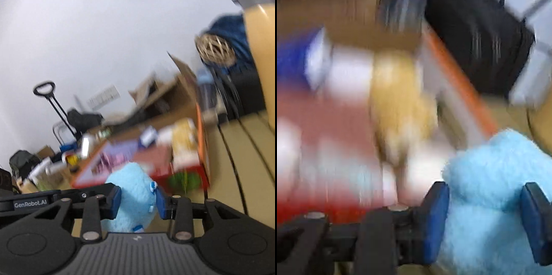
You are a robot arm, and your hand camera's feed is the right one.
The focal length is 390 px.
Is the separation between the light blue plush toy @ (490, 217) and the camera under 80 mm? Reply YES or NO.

NO.

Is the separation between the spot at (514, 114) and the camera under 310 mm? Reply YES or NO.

NO.

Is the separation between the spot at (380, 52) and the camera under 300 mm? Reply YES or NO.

NO.

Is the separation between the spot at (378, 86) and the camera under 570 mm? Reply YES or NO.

YES.

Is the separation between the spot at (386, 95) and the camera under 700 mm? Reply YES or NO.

YES.

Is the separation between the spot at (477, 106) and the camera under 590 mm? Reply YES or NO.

YES.

